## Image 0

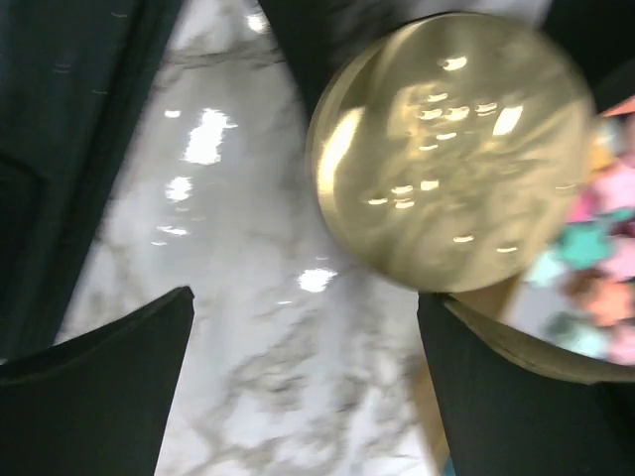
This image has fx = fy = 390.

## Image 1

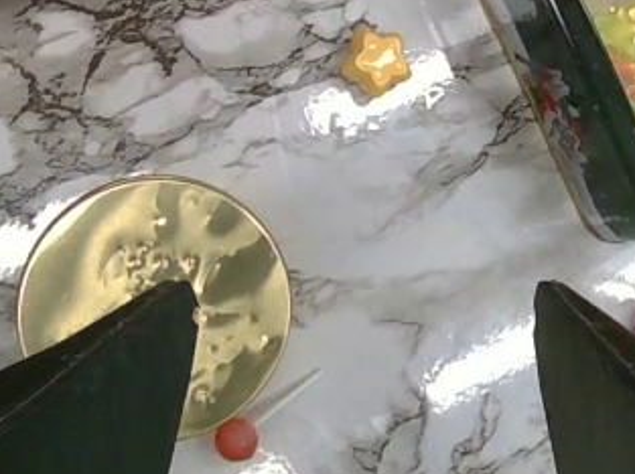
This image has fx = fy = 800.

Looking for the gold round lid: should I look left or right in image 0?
right

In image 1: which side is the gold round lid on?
left

